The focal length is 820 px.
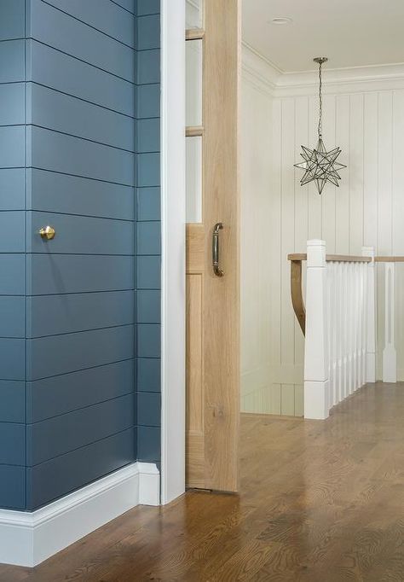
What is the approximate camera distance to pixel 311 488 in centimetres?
334

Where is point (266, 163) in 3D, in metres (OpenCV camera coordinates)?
(0.56, -1.11, 7.13)

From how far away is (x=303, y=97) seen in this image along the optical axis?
7.18 metres

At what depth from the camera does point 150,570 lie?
2.44m

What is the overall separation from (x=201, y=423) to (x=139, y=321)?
508 millimetres

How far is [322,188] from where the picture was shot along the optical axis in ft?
23.0

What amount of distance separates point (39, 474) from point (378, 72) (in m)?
5.33

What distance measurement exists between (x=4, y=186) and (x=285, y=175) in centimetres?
500

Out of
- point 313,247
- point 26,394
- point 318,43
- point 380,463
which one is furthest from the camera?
point 318,43

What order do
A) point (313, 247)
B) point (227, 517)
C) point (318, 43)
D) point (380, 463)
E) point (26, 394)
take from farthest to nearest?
point (318, 43)
point (313, 247)
point (380, 463)
point (227, 517)
point (26, 394)

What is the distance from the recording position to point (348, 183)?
7.07 metres

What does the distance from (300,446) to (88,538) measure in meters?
1.66

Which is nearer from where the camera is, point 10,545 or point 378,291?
point 10,545

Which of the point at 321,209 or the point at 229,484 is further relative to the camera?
the point at 321,209

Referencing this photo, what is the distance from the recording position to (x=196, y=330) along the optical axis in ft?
10.8

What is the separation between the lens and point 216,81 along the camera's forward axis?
3258 millimetres

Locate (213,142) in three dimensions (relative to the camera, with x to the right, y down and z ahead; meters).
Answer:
(0.05, -0.59, 3.26)

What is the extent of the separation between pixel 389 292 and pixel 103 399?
13.3ft

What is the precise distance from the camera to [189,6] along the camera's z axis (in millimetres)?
3309

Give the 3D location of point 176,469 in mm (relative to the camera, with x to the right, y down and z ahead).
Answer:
(-102, 701, 3205)

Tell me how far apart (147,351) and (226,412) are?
42cm

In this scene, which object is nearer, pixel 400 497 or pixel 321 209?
pixel 400 497

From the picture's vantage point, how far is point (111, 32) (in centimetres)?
296
